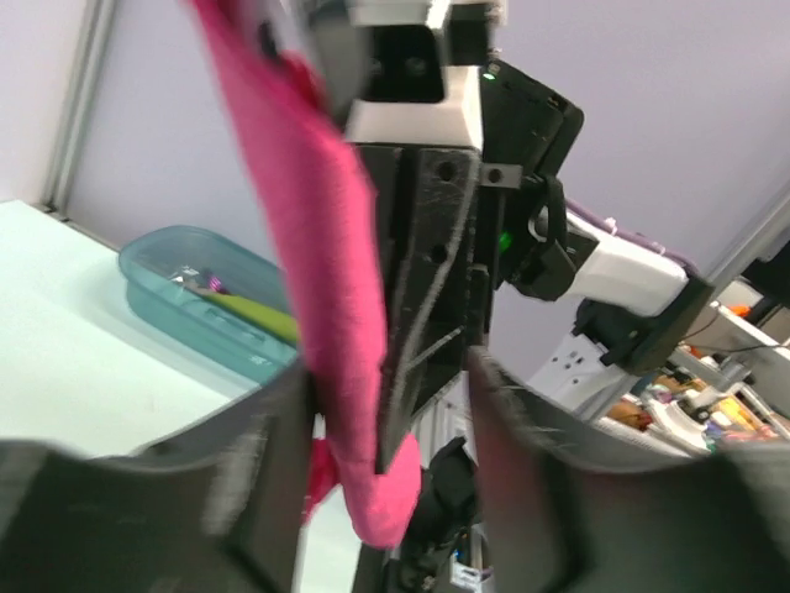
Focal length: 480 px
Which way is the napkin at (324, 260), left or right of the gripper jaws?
Left.
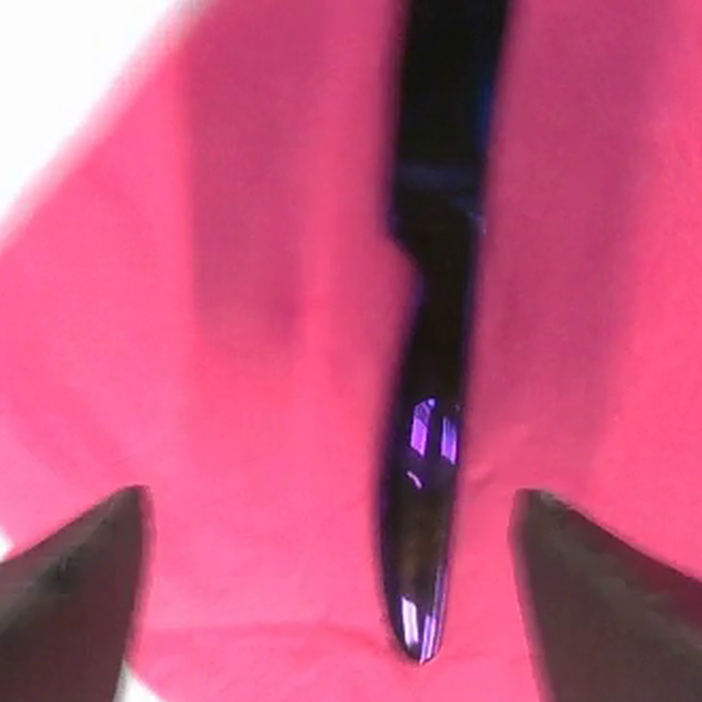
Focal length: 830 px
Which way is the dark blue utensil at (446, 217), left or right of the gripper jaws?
Right.
